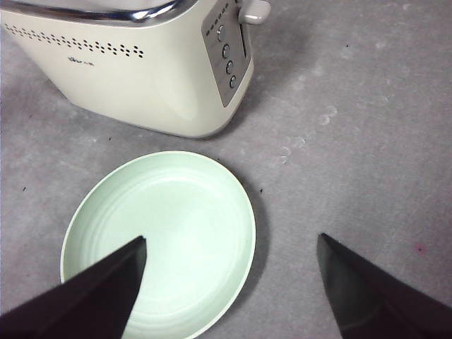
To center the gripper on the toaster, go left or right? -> The toaster? left.
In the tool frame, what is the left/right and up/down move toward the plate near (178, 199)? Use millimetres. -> Go 61mm left and 92mm down.
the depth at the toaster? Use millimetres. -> Approximately 284mm.
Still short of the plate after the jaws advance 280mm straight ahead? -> no
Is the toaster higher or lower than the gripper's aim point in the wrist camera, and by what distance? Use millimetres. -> Roughly 54mm up.
